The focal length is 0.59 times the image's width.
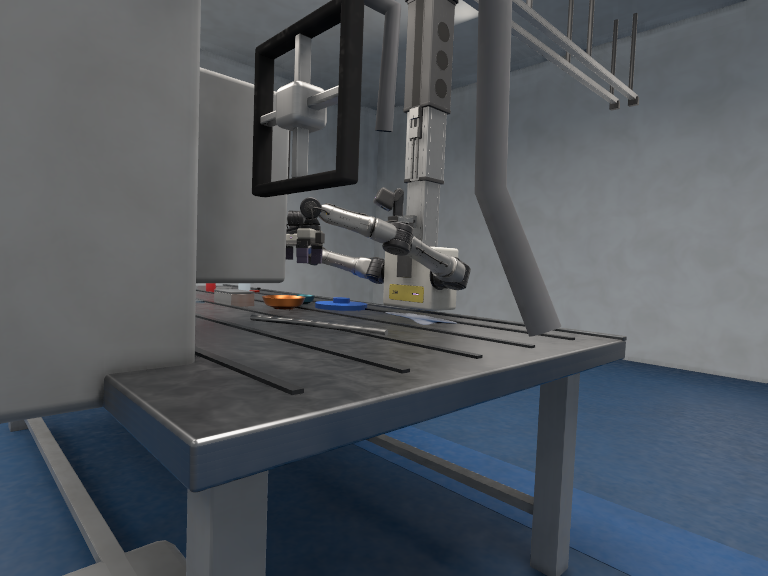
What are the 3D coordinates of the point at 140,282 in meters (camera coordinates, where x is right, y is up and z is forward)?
(-0.476, 0.011, 0.909)

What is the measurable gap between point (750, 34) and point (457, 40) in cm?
315.8

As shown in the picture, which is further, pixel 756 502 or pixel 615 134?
pixel 615 134

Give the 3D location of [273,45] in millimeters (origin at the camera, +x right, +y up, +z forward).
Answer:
(-282, 618, 1185)

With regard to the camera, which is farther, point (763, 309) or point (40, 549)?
point (763, 309)

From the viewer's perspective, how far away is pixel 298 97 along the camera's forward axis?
1.074 meters

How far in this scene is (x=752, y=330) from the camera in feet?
16.031

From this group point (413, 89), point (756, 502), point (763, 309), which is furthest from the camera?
point (763, 309)

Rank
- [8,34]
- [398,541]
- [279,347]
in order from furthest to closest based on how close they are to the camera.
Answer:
1. [398,541]
2. [279,347]
3. [8,34]

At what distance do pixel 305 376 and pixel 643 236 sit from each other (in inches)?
228.61

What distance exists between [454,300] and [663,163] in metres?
4.773

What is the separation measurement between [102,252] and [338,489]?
172.0 cm

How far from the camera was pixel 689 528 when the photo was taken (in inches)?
78.29

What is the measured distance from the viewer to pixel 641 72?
221.80 inches

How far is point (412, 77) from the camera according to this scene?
2.040m

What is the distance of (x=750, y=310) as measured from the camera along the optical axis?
16.067ft

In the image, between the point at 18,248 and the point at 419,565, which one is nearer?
the point at 18,248

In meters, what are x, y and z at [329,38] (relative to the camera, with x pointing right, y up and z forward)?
(-0.715, 3.273, 6.097)

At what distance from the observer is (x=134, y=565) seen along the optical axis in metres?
1.285

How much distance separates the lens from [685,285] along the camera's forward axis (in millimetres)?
5320

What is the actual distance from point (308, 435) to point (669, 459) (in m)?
2.813

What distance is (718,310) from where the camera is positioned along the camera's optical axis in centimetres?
509.8

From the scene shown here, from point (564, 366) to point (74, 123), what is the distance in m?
1.251
